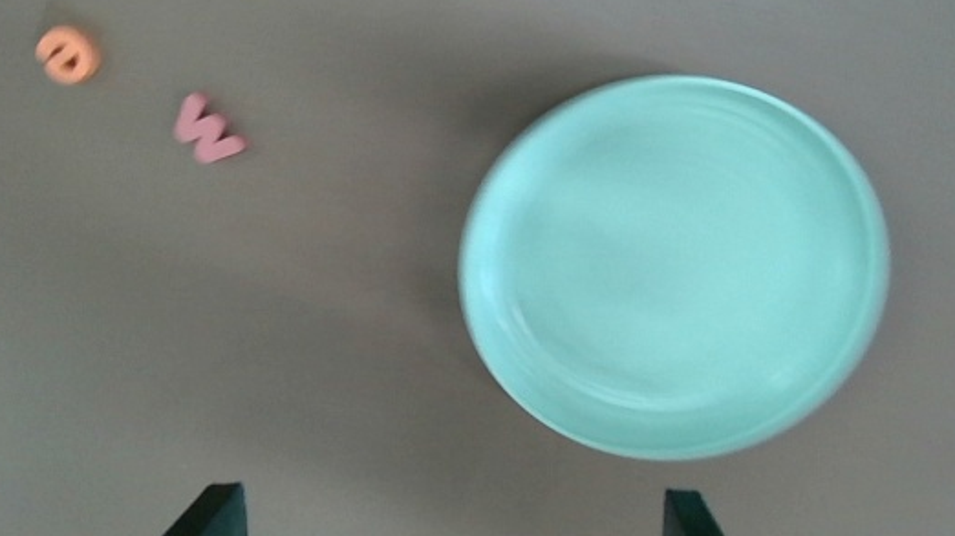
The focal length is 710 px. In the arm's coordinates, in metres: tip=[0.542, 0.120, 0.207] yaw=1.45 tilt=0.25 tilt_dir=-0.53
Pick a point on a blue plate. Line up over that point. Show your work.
Blue plate: pixel (676, 257)
Where the gripper would land: (521, 230)
Gap right in the picture ≈ 0.077 m
Gap up in the picture ≈ -0.014 m
Picture right, in the arm's axes = (cos(yaw), sin(yaw)) = (cos(1.45), sin(1.45)) = (0.121, 0.993)
Picture up, in the arm's axes = (-sin(yaw), cos(yaw)) = (-0.993, 0.121)
Move = gap right * picture right + gap up * picture up = 0.077 * (0.121, 0.993) + (-0.014) * (-0.993, 0.121) = (0.023, 0.075) m
Goal = tip + move = (0.542, 0.120) + (0.023, 0.075) = (0.565, 0.195) m
Distance to move = sqrt(0.023^2 + 0.075^2) = 0.078 m
Already lined up (within 0.02 m)? 0.078 >= 0.02, so no
